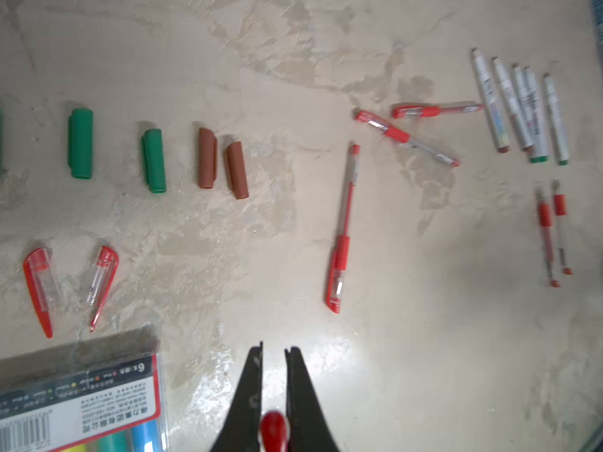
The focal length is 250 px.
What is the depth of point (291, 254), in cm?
22.3
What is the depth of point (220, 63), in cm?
21.1
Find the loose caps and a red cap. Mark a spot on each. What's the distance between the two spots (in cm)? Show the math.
Loose caps: pixel (81, 143), depth ≈ 16.7 cm
Red cap: pixel (273, 429), depth ≈ 7.7 cm
Gap in the image plane ≈ 16.7 cm
Depth gap = 16.7 - 7.7 = 9.0 cm
Distance = √(gap in the image plane² + depth gap²) = √(16.7² + 9.0²) = 19.0 cm
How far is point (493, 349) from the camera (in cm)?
31.3
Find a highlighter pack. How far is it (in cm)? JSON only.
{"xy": [65, 403], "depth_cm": 14.7}
